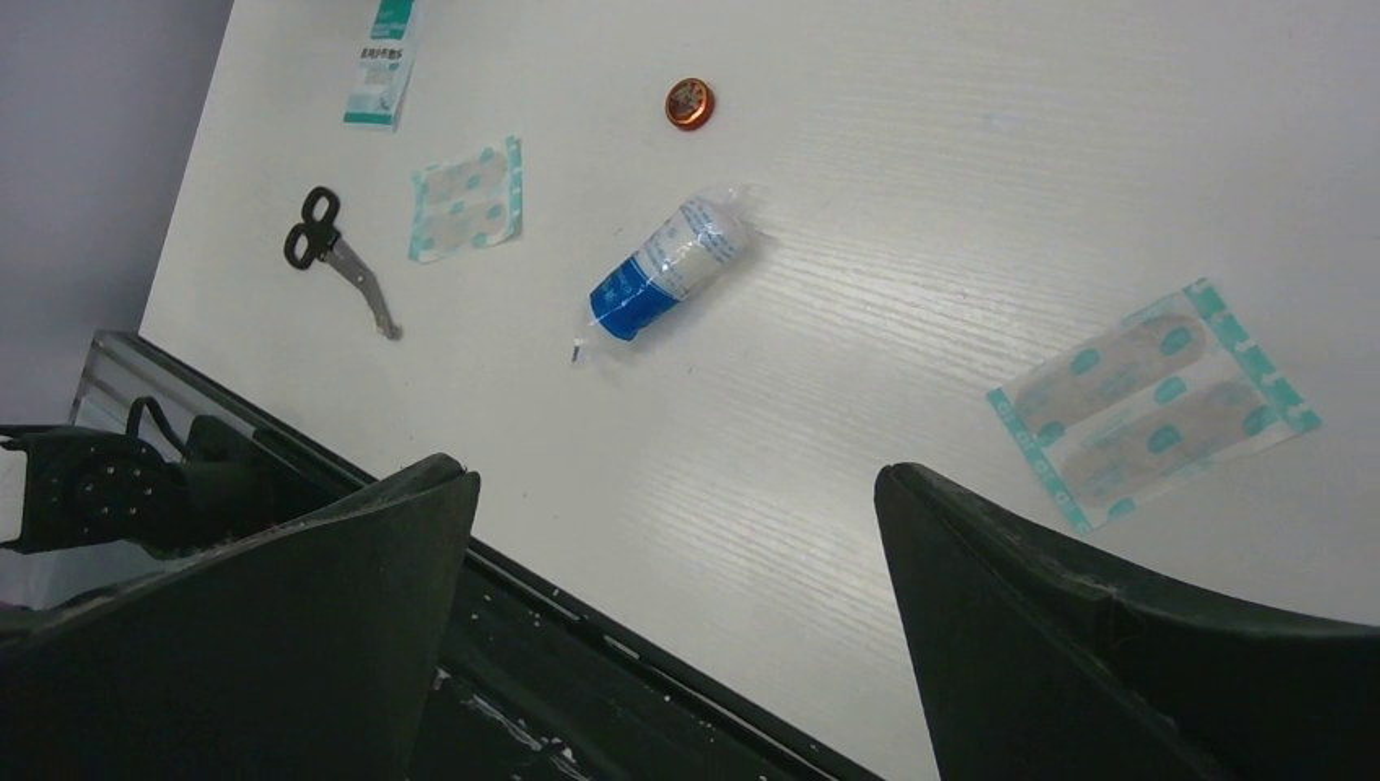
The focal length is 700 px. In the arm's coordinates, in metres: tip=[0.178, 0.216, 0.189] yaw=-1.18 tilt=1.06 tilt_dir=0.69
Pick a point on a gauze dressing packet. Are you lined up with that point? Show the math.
Gauze dressing packet: pixel (1166, 397)
Spot straight below the gripper: (872, 470)
Offset right in the image ≈ 0.111 m
Offset up in the image ≈ 0.028 m
Image right, in the arm's axes = (cos(yaw), sin(yaw)) = (cos(-1.18), sin(-1.18)) = (0.381, -0.925)
Image up, in the arm's axes = (-sin(yaw), cos(yaw)) = (0.925, 0.381)
Move = offset right * image right + offset up * image up = 0.111 * (0.381, -0.925) + 0.028 * (0.925, 0.381) = (0.068, -0.092) m
New position = tip + move = (0.178, 0.216) + (0.068, -0.092) = (0.246, 0.124) m
Length of the move = sqrt(0.068^2 + (-0.092)^2) = 0.114 m
Lined up (within 0.02 m)? 0.114 >= 0.02, so no
